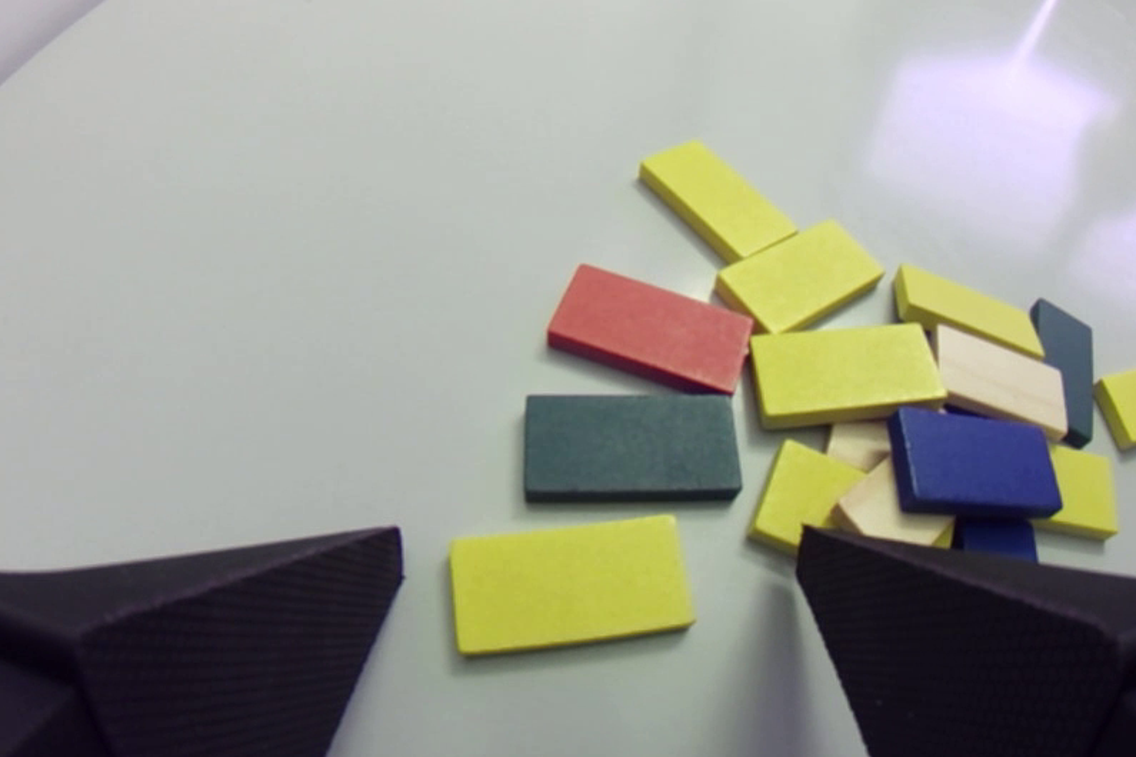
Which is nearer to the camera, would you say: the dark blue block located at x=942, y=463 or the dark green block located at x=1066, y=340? The dark blue block is nearer the lens.
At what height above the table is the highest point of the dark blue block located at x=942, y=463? Its top is 1.6 cm up.
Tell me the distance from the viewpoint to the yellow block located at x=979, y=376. That's 13.2 cm.
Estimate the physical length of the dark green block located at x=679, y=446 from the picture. 4.1 cm or so.
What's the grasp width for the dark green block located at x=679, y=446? Just about 2.1 cm.
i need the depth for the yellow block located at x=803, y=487 Roughly 12.1 cm.
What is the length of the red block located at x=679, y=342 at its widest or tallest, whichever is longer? My estimate is 4.1 cm.
